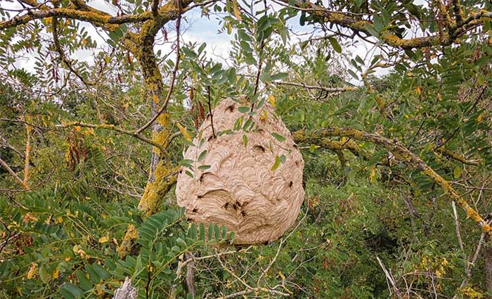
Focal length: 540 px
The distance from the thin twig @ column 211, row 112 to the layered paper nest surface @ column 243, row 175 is thirty-five centimetres.
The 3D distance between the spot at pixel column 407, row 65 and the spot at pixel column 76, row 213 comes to one hundred thirty-seven centimetres.
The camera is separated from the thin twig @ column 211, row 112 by one hundred eighty-five centimetres.
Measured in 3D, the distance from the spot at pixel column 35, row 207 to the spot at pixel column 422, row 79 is one hundred fifty centimetres.
